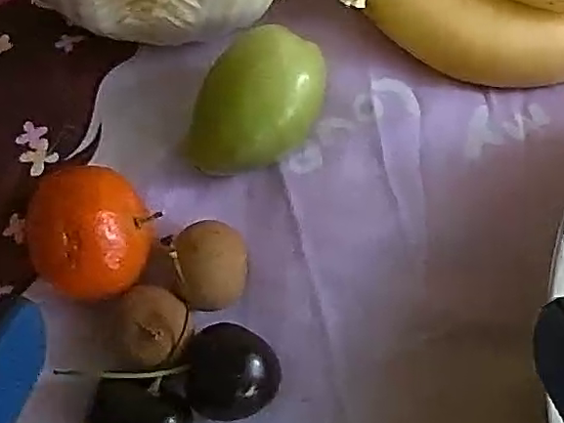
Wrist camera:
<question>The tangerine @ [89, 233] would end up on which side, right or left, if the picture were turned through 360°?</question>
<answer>left</answer>
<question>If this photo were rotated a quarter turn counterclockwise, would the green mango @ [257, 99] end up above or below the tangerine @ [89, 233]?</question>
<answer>above</answer>
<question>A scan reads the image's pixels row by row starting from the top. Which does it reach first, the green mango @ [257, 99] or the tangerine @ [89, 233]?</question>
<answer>the green mango</answer>
